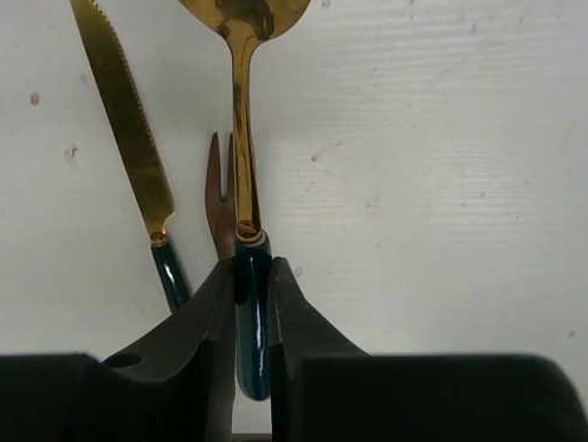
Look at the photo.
depth to pixel (333, 52)	189 mm
nearer the camera, pixel (7, 71) or pixel (550, 199)	Pixel (7, 71)
pixel (91, 411) depth estimate	32 mm
viewer distance to pixel (217, 307)	102 mm
distance from pixel (333, 52) to pixel (217, 307)	128 mm
lens-to-pixel (541, 101) distance	200 mm
pixel (5, 31) camera distance	182 mm
